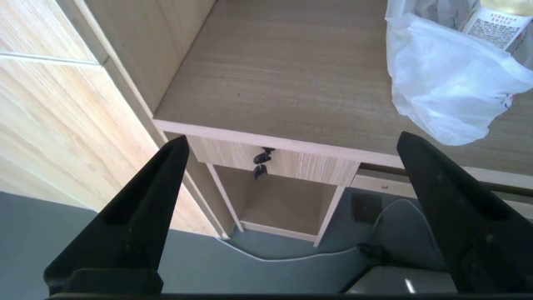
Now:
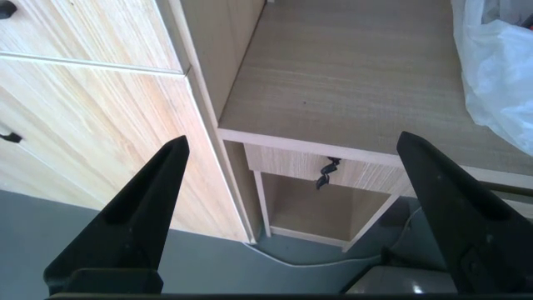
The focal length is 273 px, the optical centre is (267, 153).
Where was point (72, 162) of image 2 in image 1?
[31, 155]
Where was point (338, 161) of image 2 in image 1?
[270, 150]
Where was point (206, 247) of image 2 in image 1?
[180, 242]
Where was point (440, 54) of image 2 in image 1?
[377, 48]
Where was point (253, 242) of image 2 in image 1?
[225, 236]
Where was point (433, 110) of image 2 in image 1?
[361, 101]
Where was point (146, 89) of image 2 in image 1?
[72, 80]
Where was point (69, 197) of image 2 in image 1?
[42, 193]
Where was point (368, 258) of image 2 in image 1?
[339, 253]
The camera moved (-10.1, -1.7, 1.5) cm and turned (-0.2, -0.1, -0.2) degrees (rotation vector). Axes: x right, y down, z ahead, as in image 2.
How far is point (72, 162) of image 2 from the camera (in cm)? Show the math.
In image 1: (31, 155)
Lens distortion: small
With the camera's turn undone = (31, 155) rotated by (0.2, 0.1, 0.2) degrees = (32, 153)
Disparity in x = 32 - 72 = -40 px
Pixels from centre = 32 - 267 = -235 px
Depth = (focal length * move right - pixels from centre * move ahead) / disparity = (273 * (-10.1) - (-235) * 1.5) / (-40) = (-2757.3 - (-352.5)) / (-40) = -2404.8 / (-40) = 60.1 cm
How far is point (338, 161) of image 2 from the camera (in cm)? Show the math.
In image 1: (270, 150)
Lens distortion: small
With the camera's turn undone = (270, 150) rotated by (0.2, 0.1, 0.2) degrees = (270, 149)
Disparity in x = 270 - 338 = -68 px
Pixels from centre = 270 - 267 = 3 px
Depth = (focal length * move right - pixels from centre * move ahead) / disparity = (273 * (-10.1) - 3 * 1.5) / (-68) = (-2757.3 - 4.5) / (-68) = -2761.8 / (-68) = 40.6 cm
